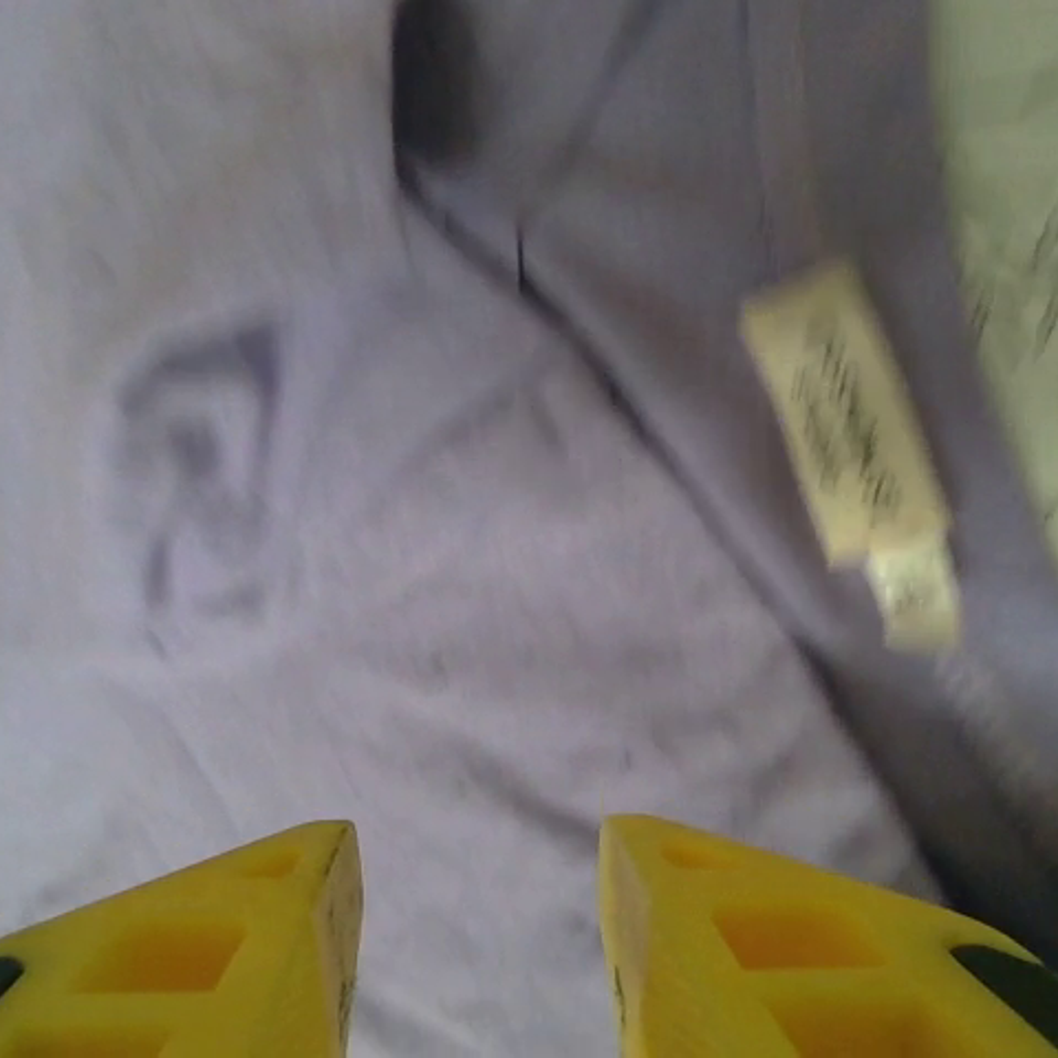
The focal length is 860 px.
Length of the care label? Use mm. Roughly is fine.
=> 58 millimeters
